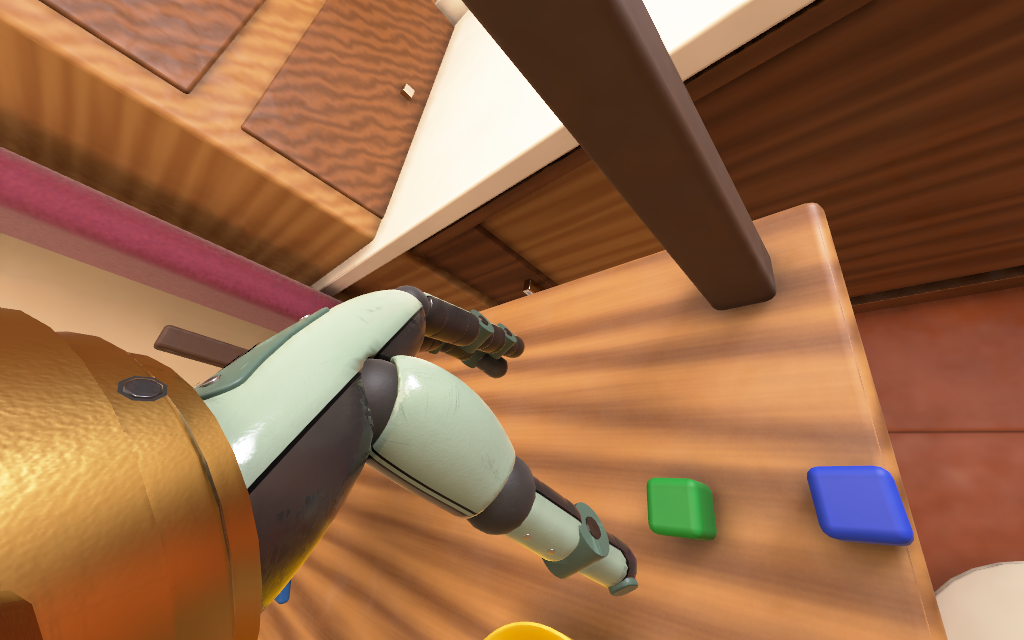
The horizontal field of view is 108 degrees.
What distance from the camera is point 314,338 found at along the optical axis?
0.07 meters

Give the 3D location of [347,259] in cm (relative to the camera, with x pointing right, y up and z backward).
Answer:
(-42.0, 15.4, -95.3)

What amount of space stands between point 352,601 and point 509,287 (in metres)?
0.74

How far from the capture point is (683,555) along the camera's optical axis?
24.8 centimetres

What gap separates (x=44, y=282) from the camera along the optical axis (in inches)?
33.12

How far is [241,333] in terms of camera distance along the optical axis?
1091 millimetres

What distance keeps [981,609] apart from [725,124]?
0.68 meters

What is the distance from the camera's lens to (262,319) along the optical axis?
0.95 m

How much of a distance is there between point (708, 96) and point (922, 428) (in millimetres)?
812

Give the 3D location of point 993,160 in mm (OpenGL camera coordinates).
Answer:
(677, 224, -525)

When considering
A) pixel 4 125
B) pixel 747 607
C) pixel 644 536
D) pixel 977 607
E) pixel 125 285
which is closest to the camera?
pixel 747 607

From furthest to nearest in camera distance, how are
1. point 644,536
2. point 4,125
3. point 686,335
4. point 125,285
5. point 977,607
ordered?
1. point 125,285
2. point 4,125
3. point 977,607
4. point 686,335
5. point 644,536

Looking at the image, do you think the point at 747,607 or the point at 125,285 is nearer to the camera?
the point at 747,607

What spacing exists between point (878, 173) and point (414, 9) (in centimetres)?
122.4

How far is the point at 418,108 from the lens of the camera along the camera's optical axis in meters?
1.04

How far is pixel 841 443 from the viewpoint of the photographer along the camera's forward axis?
218 mm

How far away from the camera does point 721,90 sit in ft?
1.62

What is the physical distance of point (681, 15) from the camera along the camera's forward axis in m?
0.40

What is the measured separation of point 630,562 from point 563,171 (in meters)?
0.63

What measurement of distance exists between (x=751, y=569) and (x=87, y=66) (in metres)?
1.01

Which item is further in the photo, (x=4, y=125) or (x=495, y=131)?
(x=4, y=125)

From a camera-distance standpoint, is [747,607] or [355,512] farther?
[355,512]

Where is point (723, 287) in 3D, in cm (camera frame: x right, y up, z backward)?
(15.3, 2.3, -26.9)
